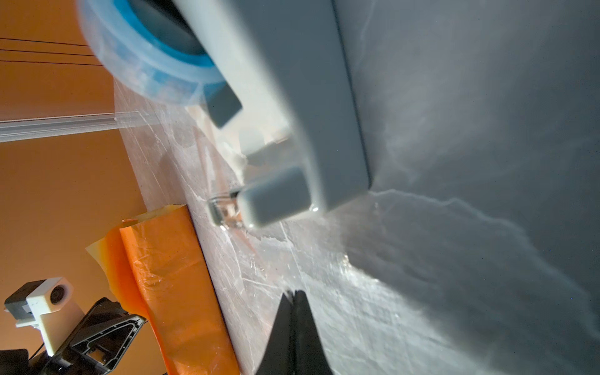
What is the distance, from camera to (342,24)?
68 mm

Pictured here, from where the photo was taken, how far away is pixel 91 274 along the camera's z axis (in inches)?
27.42

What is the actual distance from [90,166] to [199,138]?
2.617 ft

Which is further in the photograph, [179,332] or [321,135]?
[179,332]

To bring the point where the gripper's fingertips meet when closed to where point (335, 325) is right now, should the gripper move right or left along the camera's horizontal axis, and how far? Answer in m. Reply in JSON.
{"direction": "right", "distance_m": 0.024}

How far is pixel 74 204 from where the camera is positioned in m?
0.68

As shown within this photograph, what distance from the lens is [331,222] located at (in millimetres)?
97

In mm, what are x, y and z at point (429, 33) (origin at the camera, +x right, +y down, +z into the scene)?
(35, -35, 53)

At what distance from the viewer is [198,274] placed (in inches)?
11.26

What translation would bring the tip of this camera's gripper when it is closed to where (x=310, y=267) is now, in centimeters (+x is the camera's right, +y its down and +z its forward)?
(1.1, -0.5, 2.4)

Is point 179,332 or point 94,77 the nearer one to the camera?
point 179,332

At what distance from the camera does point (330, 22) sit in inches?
2.60

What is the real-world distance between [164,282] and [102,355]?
149 mm

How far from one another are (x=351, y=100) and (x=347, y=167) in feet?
0.07

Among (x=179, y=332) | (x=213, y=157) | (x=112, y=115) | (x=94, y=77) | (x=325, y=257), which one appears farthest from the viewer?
(x=112, y=115)

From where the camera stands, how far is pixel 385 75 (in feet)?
0.21

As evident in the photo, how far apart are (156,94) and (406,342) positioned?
0.407ft

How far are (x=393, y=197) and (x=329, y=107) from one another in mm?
36

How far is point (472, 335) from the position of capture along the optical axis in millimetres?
65

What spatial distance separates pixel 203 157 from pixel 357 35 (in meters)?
0.17

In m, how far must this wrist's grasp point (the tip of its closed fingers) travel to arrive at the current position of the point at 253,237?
0.07

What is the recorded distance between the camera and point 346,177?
0.07 meters

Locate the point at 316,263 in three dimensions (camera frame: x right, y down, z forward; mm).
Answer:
(12, 41, 113)

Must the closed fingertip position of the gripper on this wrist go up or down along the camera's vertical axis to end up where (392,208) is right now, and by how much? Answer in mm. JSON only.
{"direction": "up", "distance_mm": 42}

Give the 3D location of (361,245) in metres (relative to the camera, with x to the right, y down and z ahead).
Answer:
(0.028, 0.025, 0.088)

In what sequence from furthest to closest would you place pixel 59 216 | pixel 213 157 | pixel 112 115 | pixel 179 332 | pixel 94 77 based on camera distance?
pixel 112 115, pixel 59 216, pixel 94 77, pixel 179 332, pixel 213 157

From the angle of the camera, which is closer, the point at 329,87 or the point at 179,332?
the point at 329,87
